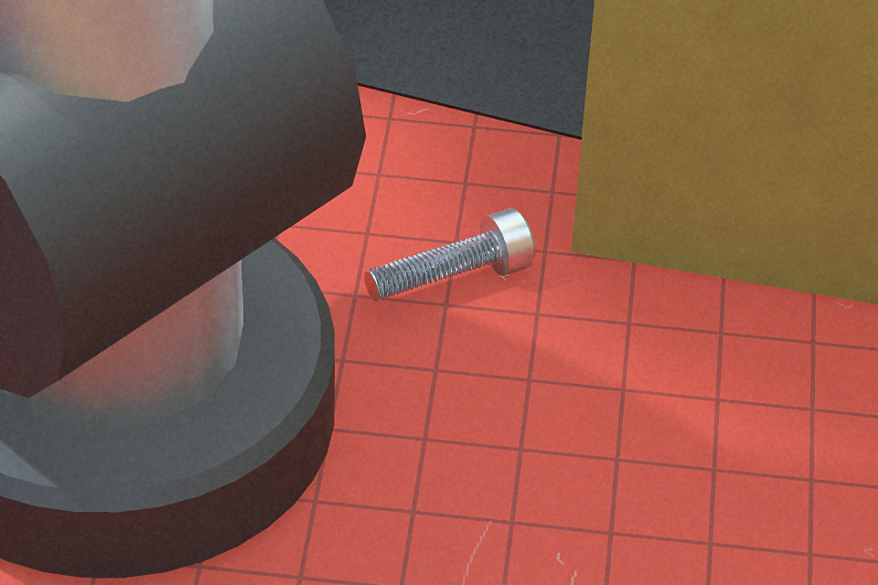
Find the distance between the bolt at (490, 247) and the camera. Give it in m.
0.783 metres.
Is the spot at pixel (285, 240) located more distant from the camera compared to the spot at pixel (164, 252)? Return a boolean.
True
If I'm looking through this camera, how far away is the spot at pixel (701, 250)? Give it in m.
0.787 metres.
Tell me the distance from the viewpoint to the spot at pixel (217, 294). Give it in m.
0.686 metres.
What depth does the camera see the spot at pixel (277, 420) at? Give it in m.
0.699 metres.
How much distance separates the camera from the spot at pixel (279, 34)? Give it in m.
0.650 metres.
